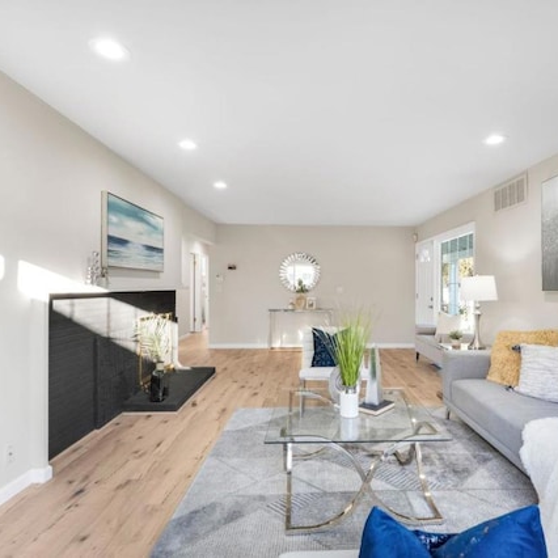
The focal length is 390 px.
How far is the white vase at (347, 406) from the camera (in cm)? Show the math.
Endpoints: (348, 390), (348, 418)
Real size ≈ 16.6 cm
Apparent size = 418 - 390 = 28 px
Depth = focal length × real size / apparent size = 390 × 16.6 / 28 = 231.2 cm
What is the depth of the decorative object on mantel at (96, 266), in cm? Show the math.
Endpoints: (96, 251), (94, 285)
Real size ≈ 28.1 cm
Apparent size = √((96 - 94)² + (285 - 251)²) = 34 px
Depth = focal length × real size / apparent size = 390 × 28.1 / 34 = 322.3 cm
